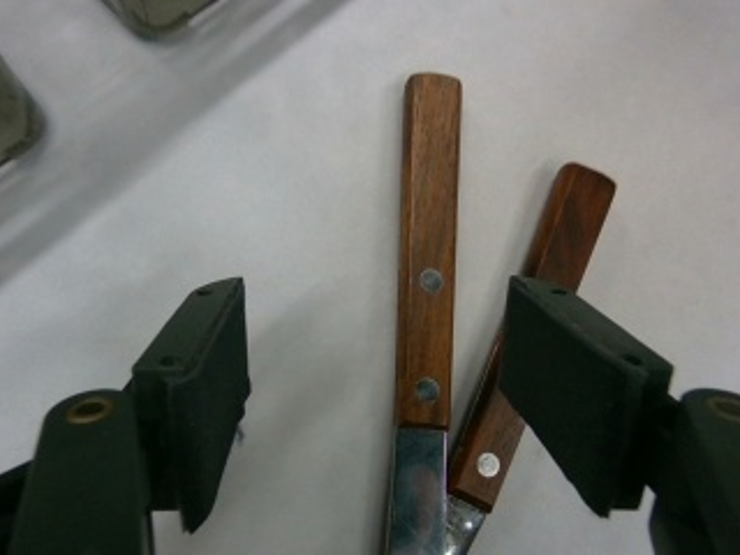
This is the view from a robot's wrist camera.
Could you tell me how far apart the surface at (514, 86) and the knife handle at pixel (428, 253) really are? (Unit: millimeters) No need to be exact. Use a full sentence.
From the surface at (514, 86) to the knife handle at pixel (428, 253) it is 67 millimetres.

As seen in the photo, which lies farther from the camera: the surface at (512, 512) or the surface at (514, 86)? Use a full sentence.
Between the surface at (512, 512) and the surface at (514, 86), the greater distance from the camera belongs to the surface at (514, 86).

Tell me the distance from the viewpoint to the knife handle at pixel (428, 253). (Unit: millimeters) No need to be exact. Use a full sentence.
The knife handle at pixel (428, 253) lies at roughly 133 millimetres from the camera.

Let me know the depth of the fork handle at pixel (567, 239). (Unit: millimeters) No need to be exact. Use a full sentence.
From where the picture was taken, the fork handle at pixel (567, 239) is about 141 millimetres away.

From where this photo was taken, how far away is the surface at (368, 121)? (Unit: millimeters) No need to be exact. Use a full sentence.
The camera is separated from the surface at (368, 121) by 148 millimetres.

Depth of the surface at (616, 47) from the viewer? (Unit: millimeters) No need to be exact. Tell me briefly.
The depth of the surface at (616, 47) is 170 millimetres.

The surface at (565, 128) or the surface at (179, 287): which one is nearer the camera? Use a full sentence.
For the surface at (565, 128) versus the surface at (179, 287), closer to the camera is the surface at (179, 287).

